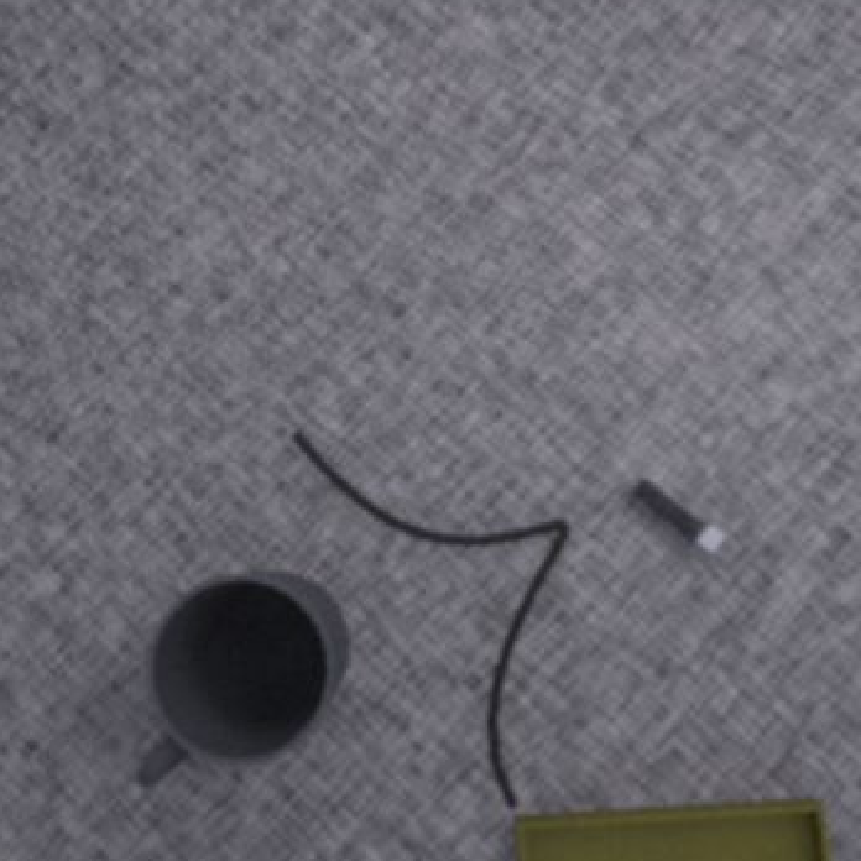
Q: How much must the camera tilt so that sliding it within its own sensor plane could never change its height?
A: 7°.
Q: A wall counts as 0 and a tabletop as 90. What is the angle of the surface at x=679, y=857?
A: 90°.
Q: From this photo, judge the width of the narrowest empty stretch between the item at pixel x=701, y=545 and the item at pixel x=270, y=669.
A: 16.0 centimeters.
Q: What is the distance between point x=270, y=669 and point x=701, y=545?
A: 22.7 centimeters.
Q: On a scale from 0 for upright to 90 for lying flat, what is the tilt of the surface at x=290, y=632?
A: 90°.
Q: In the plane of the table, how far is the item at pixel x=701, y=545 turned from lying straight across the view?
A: 39°.
